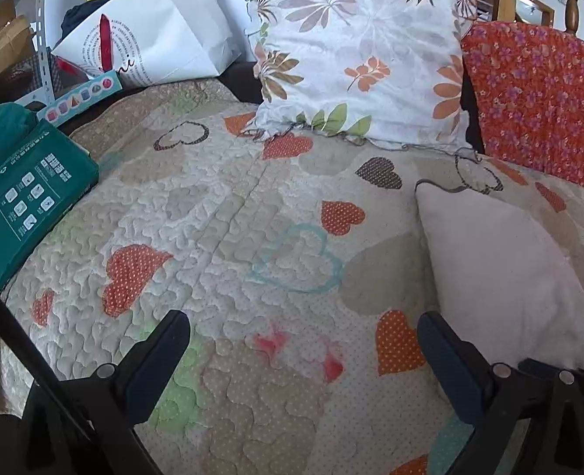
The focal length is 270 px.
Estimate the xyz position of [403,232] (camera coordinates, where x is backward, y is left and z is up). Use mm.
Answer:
(-302, -134, 6)

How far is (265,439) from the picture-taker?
15.1cm

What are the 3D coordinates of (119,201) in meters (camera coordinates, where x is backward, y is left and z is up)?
(-0.320, 0.243, 0.049)

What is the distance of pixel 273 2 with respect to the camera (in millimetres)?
402

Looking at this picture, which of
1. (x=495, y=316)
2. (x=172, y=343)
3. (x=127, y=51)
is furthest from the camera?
(x=127, y=51)

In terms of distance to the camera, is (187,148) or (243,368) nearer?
(243,368)

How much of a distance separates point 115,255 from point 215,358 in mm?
175

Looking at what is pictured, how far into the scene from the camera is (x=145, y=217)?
1.008 feet

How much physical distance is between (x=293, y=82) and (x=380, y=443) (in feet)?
1.722

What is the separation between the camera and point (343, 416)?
16.3 cm

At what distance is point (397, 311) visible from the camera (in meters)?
0.227

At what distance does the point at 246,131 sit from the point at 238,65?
0.285 m

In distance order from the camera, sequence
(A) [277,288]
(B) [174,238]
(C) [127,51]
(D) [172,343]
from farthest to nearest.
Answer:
(C) [127,51]
(B) [174,238]
(A) [277,288]
(D) [172,343]

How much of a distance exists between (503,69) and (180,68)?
2.379 feet

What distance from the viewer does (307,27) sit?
399 mm

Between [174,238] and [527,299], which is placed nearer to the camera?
[527,299]

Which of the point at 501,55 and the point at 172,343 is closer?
the point at 172,343

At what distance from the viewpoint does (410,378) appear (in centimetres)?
18.1

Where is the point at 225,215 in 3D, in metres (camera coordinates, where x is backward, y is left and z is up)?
(-0.318, 0.081, 0.027)

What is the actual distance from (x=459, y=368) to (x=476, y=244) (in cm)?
20.9

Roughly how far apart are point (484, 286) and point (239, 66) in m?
0.684

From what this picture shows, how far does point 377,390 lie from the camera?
176 millimetres

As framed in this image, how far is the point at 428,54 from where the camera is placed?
34.6 cm
